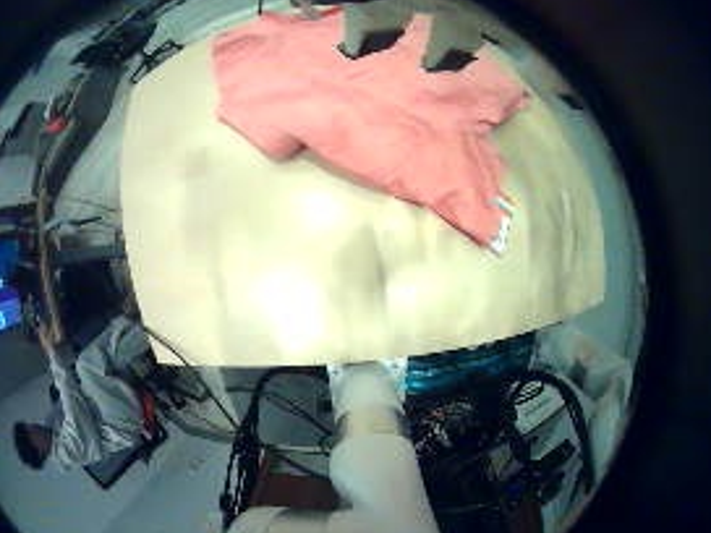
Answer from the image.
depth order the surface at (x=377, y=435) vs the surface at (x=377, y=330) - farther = the surface at (x=377, y=330)
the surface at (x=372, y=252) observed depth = 26cm
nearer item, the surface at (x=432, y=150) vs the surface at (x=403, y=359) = the surface at (x=432, y=150)
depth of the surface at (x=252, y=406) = 21cm
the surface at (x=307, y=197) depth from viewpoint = 25cm
